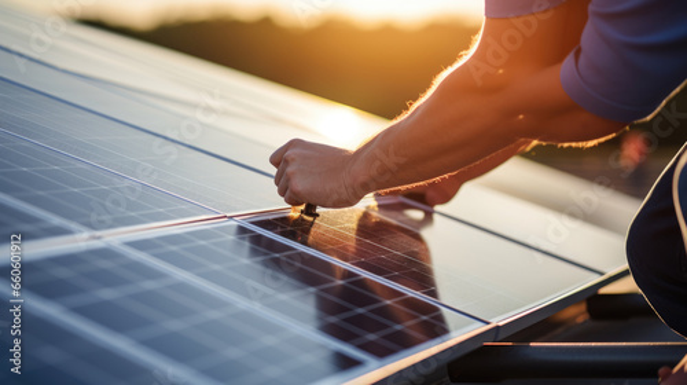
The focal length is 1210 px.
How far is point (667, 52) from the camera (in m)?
1.181
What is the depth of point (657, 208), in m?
1.474
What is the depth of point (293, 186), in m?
1.541
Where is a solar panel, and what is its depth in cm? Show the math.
Location: (440, 257)
Endpoints: (258, 222), (597, 277)
Span in pixels = √((597 − 258)² + (277 − 222)²) = 343 px
Actual span ≈ 45.0 cm
Distance from the camera = focal length × actual span / span in pixels = 1210 × 45.0 / 343 = 158.7 cm
